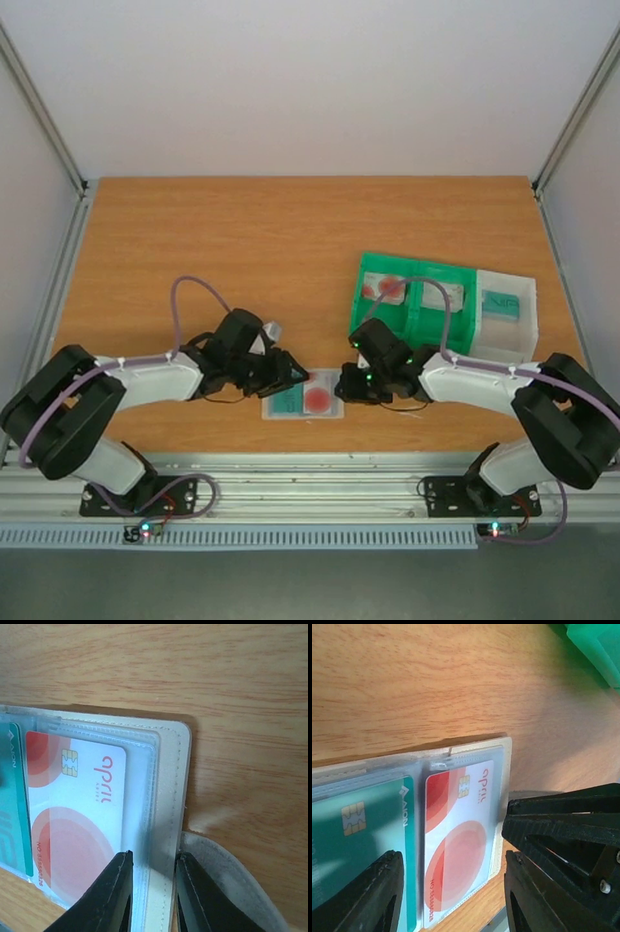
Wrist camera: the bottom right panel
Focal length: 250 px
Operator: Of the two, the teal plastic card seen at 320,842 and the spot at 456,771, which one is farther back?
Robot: the spot at 456,771
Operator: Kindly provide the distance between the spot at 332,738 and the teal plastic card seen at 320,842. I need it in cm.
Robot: 3.5 centimeters
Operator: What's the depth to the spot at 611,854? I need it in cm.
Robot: 13.8 centimeters
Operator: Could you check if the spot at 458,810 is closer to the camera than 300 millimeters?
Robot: yep
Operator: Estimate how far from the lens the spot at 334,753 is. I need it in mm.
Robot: 84 millimeters
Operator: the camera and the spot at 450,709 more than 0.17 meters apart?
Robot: nope
